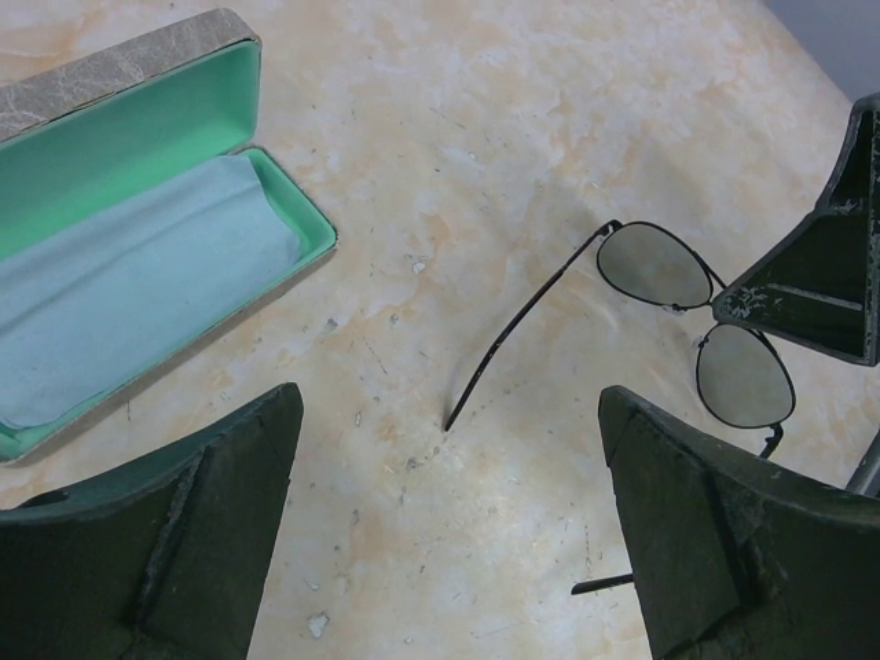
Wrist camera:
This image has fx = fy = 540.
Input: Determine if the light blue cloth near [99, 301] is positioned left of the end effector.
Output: yes
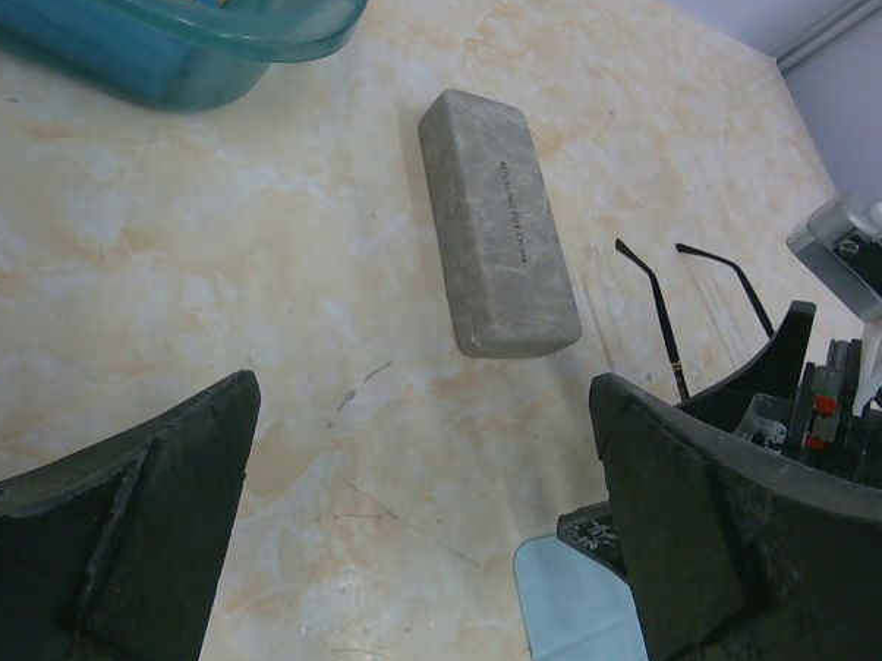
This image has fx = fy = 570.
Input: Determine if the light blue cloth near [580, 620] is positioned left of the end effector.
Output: no
